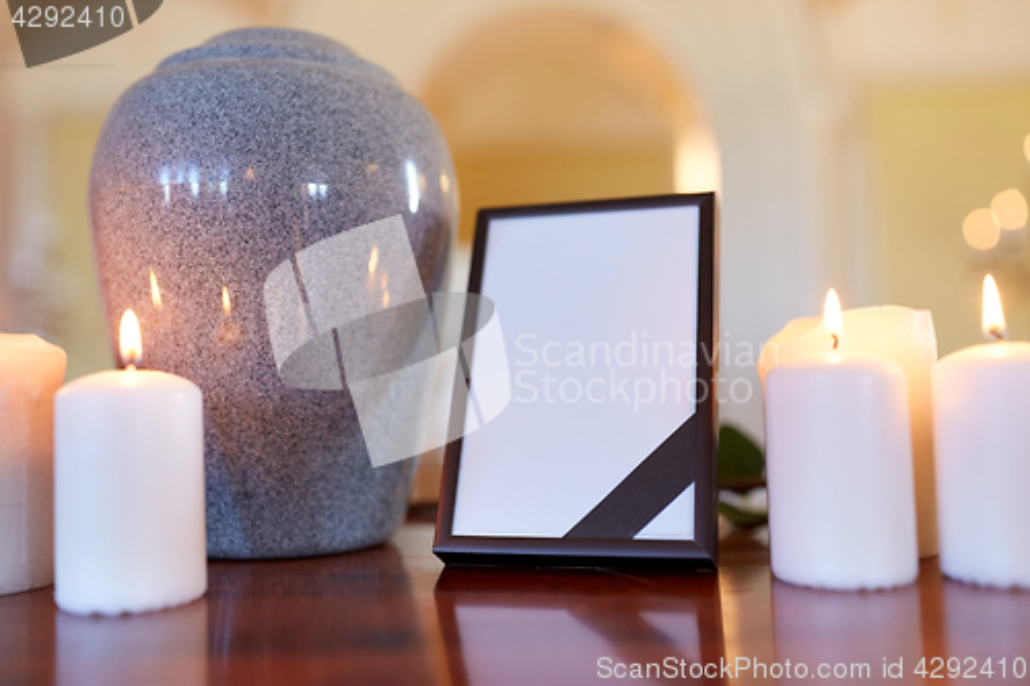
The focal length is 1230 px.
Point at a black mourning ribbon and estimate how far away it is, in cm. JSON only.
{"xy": [643, 489], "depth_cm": 57.9}
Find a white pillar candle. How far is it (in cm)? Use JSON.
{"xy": [128, 489], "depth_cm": 52.9}
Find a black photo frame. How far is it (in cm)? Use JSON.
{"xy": [598, 433], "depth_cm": 60.0}
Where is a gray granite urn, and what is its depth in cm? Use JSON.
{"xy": [248, 219], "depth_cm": 61.3}
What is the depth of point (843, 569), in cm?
53.2
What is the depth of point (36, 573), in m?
0.59
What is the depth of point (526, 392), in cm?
62.1
